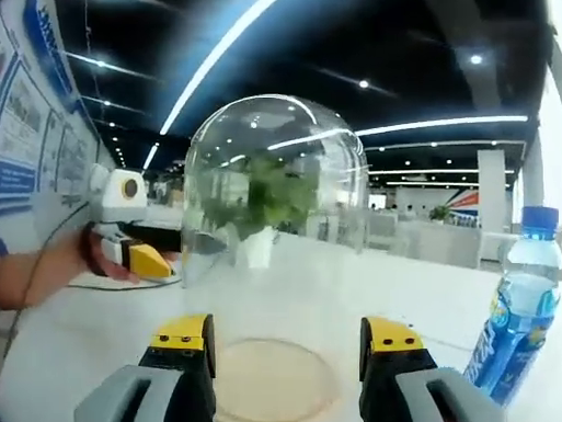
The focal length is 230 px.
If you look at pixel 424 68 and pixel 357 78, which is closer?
pixel 424 68

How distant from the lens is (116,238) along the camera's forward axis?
0.20m

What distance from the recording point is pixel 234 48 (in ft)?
7.63

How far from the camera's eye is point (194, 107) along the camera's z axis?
3753mm

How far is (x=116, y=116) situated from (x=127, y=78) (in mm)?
1521

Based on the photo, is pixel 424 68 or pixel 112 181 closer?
pixel 112 181

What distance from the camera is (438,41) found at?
1579mm

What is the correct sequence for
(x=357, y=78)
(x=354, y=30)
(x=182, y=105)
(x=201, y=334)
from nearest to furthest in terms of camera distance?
(x=201, y=334)
(x=354, y=30)
(x=357, y=78)
(x=182, y=105)

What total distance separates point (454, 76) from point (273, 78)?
2552 millimetres

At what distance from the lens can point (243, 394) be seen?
0.541 ft

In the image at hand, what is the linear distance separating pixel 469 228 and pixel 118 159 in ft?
21.07

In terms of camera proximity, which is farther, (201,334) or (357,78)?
(357,78)

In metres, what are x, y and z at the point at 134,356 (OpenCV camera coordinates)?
(-0.178, 0.177, 0.197)

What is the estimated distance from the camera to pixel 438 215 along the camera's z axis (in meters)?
2.81

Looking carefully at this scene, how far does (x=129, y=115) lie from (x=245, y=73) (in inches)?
111.31

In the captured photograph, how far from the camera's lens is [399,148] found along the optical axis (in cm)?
437.8

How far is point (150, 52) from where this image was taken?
2188mm

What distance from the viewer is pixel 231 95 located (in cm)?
341.1

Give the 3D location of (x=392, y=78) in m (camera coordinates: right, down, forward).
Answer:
(1.489, -1.773, 2.474)

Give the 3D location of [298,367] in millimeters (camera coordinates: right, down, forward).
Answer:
(18, 173, 213)

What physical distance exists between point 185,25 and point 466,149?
17.599ft

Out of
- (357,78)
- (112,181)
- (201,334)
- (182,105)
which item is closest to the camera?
(201,334)

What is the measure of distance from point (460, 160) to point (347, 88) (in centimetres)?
336.6
